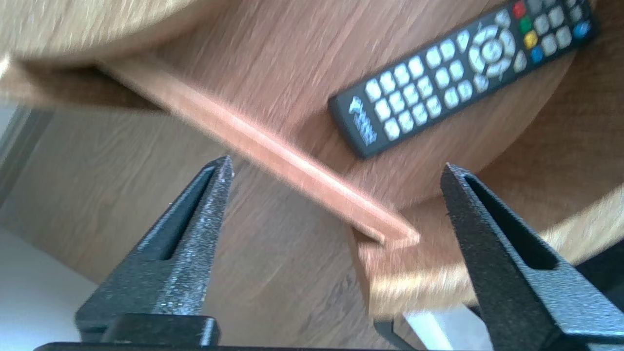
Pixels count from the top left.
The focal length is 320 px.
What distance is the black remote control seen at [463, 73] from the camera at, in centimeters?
20.9 centimeters, roughly.

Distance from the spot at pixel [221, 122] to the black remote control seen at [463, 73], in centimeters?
Somewhere around 16.1 centimeters.

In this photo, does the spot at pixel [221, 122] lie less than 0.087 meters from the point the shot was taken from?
no

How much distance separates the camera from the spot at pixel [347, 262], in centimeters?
That's 75.5 centimeters.

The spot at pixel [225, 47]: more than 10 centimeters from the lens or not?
yes

